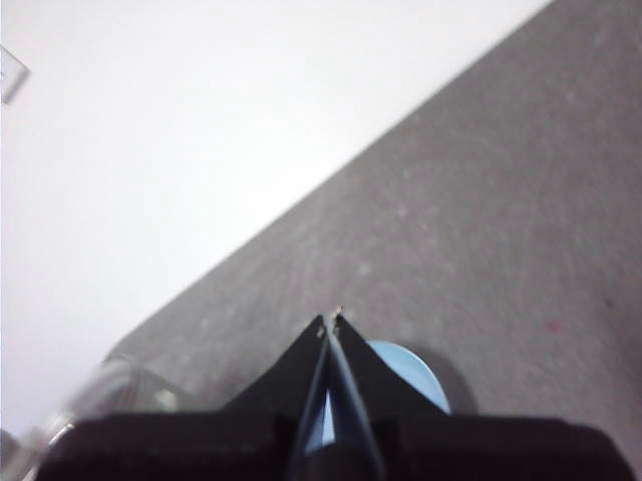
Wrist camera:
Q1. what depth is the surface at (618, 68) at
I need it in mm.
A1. 430 millimetres.

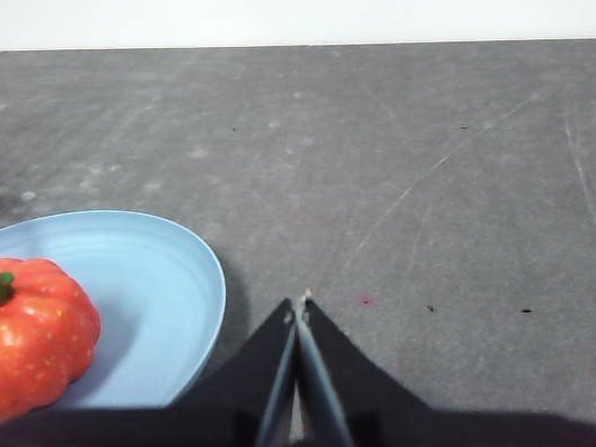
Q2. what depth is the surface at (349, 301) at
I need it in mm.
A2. 299 millimetres.

